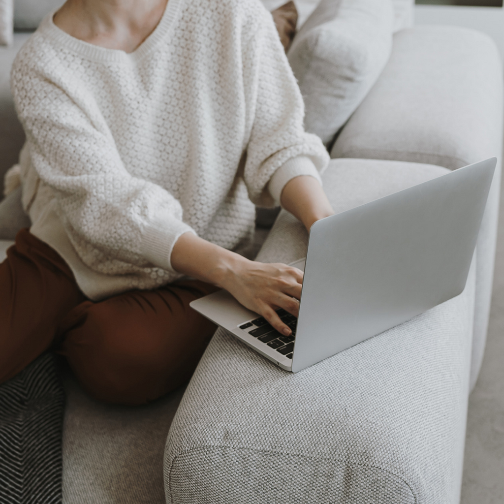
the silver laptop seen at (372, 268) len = 330 millimeters.
